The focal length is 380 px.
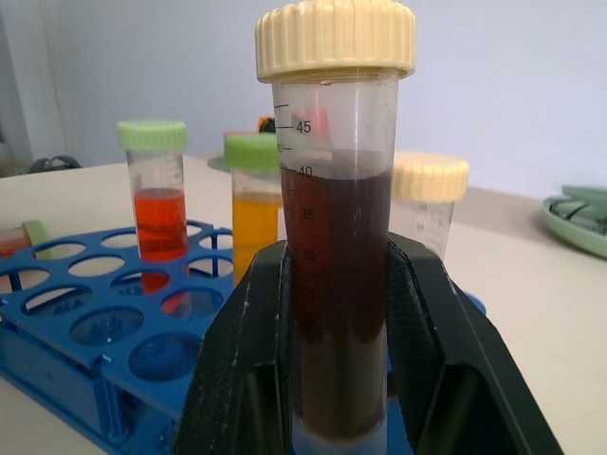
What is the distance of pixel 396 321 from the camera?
0.077 metres

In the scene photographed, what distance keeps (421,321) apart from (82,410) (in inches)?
5.78

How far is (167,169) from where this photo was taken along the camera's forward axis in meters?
0.195

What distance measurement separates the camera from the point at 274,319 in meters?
0.064

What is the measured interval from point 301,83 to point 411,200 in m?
0.070

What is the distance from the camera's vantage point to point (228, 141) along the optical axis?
16.1cm

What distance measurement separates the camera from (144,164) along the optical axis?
0.189 m

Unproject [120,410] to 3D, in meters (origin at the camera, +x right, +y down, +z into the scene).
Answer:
(-0.068, 0.070, 0.140)

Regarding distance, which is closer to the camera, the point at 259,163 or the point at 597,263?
the point at 259,163

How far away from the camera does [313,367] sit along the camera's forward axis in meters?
0.089

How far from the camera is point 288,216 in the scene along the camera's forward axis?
3.28 inches

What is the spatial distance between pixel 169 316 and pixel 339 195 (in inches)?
4.49

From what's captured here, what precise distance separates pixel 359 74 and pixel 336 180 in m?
0.020

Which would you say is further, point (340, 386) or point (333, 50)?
point (340, 386)

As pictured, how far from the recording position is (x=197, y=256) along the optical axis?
0.708 feet

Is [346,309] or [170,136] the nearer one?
[346,309]

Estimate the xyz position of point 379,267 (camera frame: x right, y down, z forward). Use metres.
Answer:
(0.018, 0.009, 0.084)
